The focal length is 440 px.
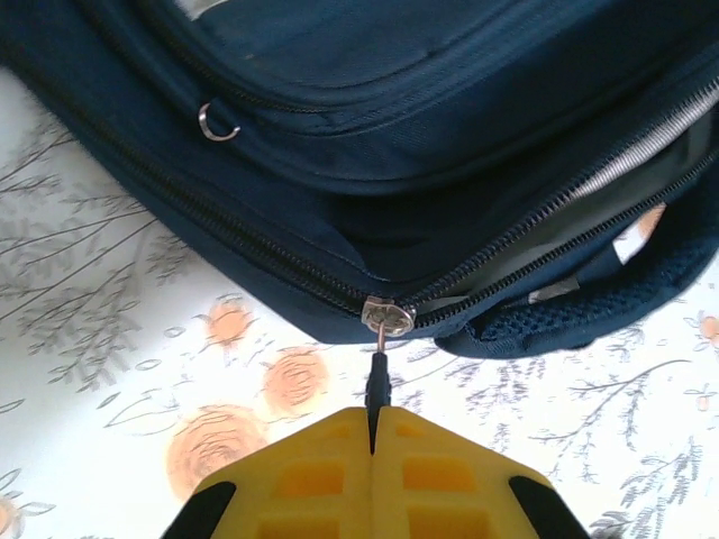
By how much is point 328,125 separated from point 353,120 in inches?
0.39

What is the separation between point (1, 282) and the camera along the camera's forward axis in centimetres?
16.1

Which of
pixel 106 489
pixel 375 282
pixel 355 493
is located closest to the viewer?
pixel 355 493

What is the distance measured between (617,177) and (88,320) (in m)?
0.185

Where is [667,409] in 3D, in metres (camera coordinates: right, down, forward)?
(0.163, 0.075, 0.232)

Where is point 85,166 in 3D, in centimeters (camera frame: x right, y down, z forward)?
(-11.1, -4.1, 17.3)

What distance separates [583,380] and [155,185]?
0.704 feet

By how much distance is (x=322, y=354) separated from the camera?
18.9 cm

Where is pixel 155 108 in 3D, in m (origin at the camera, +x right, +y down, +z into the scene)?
(-0.080, -0.062, 0.167)

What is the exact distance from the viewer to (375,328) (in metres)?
0.115

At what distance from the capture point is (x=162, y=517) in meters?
0.167

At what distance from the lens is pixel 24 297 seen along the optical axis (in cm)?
16.3

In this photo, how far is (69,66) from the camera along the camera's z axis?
0.522ft

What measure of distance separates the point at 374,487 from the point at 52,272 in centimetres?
16.2

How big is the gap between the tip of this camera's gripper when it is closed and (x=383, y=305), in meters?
0.032

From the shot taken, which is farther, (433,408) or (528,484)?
(433,408)

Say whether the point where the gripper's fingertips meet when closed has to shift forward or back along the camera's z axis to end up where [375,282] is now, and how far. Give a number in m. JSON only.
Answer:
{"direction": "forward", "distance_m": 0.024}

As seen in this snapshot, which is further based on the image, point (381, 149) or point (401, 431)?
point (381, 149)

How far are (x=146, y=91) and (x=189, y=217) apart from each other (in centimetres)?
6.1

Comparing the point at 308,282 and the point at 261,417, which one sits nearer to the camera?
the point at 308,282

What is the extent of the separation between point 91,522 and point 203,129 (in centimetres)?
15.3

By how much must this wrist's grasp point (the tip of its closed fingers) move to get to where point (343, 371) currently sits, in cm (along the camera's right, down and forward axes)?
(-1.1, 1.0, 9.7)

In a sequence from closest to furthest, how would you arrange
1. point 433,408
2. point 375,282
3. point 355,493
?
point 355,493
point 375,282
point 433,408

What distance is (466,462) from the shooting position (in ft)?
0.225

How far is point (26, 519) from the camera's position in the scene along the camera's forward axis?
0.156 meters

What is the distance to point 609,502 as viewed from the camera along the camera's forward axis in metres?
0.217

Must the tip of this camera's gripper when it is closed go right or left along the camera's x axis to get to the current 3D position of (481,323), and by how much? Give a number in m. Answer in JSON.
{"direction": "right", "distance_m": 0.039}
